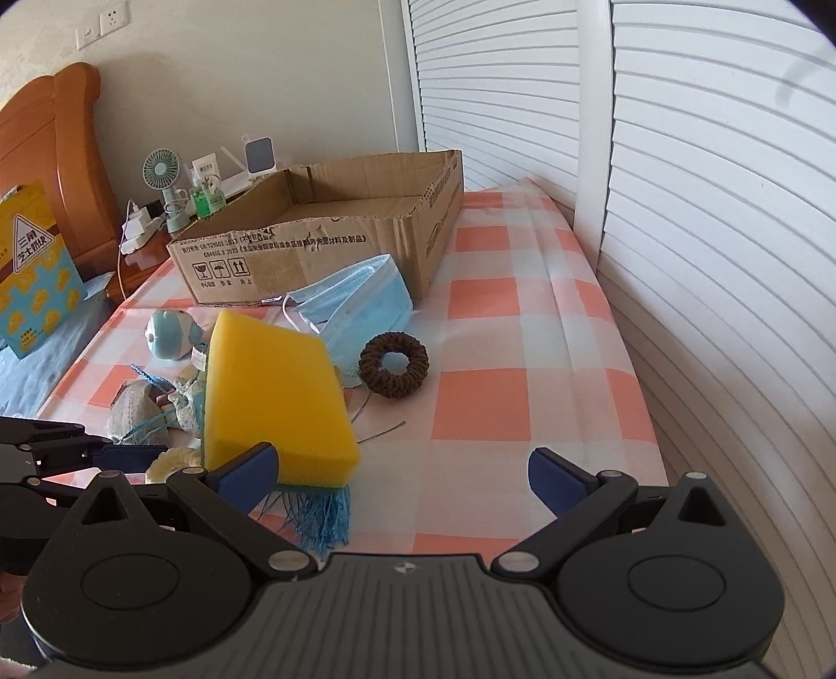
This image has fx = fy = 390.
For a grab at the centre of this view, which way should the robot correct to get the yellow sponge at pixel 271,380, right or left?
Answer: left
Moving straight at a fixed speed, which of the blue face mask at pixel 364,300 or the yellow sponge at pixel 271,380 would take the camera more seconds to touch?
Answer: the blue face mask
